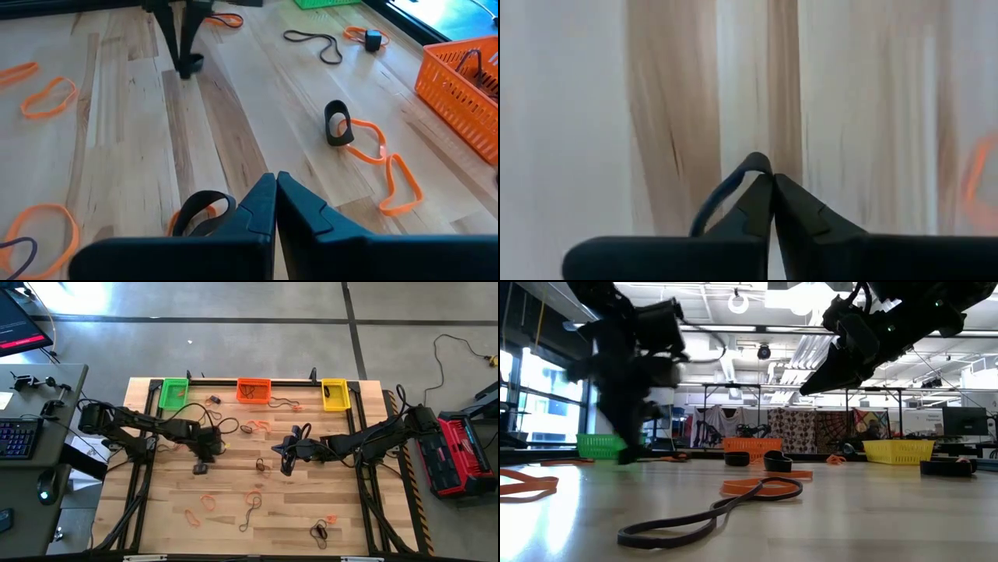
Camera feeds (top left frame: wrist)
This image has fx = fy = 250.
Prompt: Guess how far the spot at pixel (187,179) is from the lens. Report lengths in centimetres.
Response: 24.2cm.

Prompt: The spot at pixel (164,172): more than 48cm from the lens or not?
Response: Nope.

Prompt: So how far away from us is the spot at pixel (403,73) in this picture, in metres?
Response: 0.356m.

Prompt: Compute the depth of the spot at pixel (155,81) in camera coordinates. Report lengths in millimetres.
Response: 333mm.

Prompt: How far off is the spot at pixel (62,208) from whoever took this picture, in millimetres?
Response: 220mm.

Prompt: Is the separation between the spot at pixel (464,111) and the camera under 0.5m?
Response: Yep.

